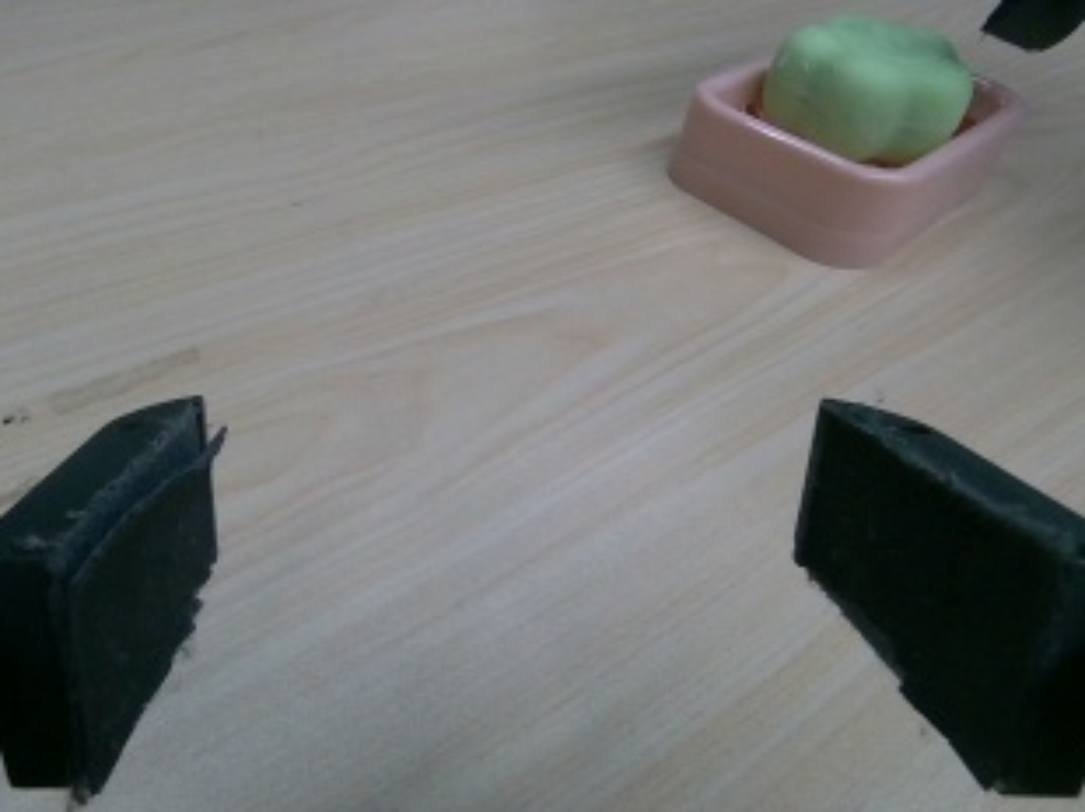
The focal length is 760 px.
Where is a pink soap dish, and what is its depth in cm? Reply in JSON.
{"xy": [845, 208], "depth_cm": 24.9}
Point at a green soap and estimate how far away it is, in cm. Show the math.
Pixel: (866, 92)
Endpoints: (767, 70), (962, 109)
Span in the image = √((962 - 767)² + (109 - 70)²) = 199 px
True span ≈ 6.6 cm
Depth = focal length × true span / span in the image = 760 × 6.6 / 199 = 25.2 cm
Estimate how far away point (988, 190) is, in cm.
30.6
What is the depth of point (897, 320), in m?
0.243
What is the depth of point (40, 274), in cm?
22.8
